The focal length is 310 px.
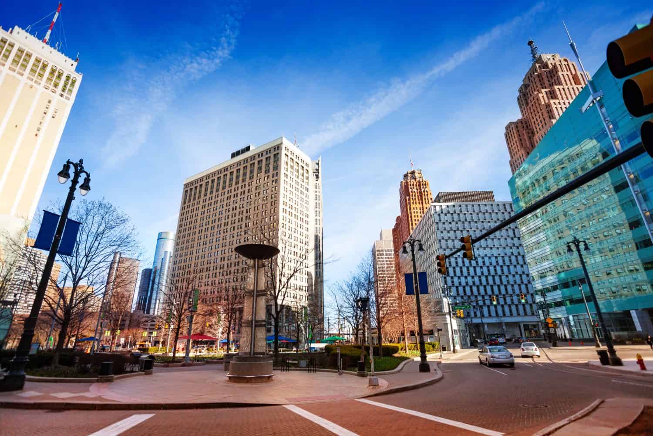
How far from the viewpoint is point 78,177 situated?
48.4 feet

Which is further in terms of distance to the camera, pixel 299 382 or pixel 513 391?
pixel 299 382

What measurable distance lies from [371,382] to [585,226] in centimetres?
7800

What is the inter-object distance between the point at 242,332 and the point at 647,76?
17993 millimetres

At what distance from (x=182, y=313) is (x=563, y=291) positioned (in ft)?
281

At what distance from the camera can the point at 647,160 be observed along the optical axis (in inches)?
2083

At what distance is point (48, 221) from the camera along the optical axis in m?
13.6

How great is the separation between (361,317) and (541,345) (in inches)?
1726

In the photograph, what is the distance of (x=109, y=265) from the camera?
25406 mm

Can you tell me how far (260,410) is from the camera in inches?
386

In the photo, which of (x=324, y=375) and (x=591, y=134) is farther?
(x=591, y=134)

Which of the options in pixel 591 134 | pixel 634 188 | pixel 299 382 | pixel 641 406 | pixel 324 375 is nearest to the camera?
pixel 641 406

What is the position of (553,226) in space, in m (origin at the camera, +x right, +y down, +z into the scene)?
(57.93, 2.28, 78.06)

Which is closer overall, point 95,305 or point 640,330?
point 95,305

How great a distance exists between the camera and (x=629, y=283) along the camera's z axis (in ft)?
192

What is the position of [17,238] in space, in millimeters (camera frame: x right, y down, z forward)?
(-29587, 1939, 29250)

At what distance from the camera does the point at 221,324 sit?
2734 inches

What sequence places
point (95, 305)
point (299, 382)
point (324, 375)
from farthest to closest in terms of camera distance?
point (95, 305), point (324, 375), point (299, 382)

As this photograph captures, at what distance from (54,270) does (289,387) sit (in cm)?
3513

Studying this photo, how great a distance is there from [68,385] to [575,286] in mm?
91524

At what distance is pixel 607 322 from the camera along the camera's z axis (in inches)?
2470

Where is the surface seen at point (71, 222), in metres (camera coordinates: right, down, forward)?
(-12.01, 0.19, 14.38)

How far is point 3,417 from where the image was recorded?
834 cm
